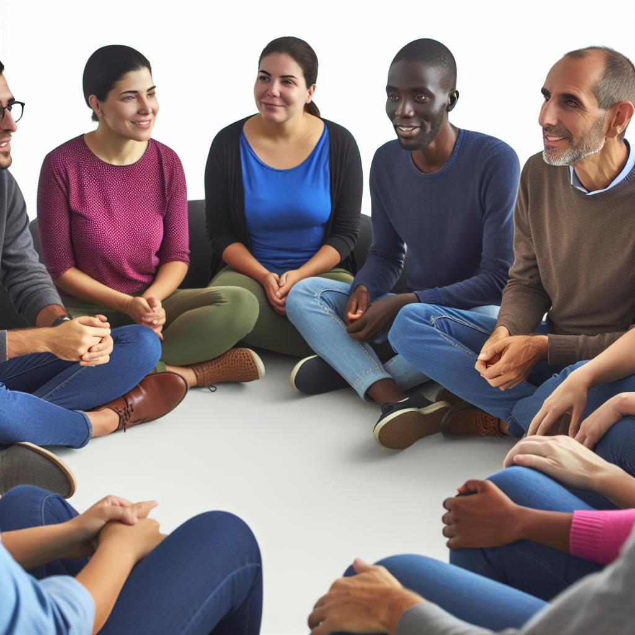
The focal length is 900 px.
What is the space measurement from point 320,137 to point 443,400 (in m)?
1.16

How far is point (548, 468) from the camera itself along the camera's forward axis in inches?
63.1

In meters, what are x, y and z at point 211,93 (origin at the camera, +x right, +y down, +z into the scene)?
(-0.66, -1.40, 5.65)

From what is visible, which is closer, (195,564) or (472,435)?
(195,564)

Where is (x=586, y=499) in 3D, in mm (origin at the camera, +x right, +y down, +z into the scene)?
(481, 326, 1619)

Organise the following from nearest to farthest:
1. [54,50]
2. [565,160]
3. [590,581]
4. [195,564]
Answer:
[590,581]
[195,564]
[565,160]
[54,50]

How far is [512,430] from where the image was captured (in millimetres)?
2551

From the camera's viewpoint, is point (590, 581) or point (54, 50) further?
point (54, 50)

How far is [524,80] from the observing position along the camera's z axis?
5910mm

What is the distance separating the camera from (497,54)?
5887 mm

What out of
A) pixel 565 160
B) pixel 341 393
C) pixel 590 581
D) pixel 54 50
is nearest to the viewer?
pixel 590 581

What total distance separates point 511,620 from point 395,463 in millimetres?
1340

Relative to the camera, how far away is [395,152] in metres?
3.10

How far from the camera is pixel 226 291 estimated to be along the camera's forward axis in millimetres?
3133

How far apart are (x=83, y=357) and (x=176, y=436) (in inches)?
16.0

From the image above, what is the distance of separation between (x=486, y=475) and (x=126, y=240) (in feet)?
4.70

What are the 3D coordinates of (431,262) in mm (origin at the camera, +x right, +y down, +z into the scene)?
(382, -183, 3018)

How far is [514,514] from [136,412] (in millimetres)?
1579

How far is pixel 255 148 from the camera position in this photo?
338 cm

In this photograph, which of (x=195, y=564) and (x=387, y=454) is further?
(x=387, y=454)

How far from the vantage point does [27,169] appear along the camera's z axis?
17.8 ft

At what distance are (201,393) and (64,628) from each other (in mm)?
2037

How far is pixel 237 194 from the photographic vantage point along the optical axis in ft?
11.0
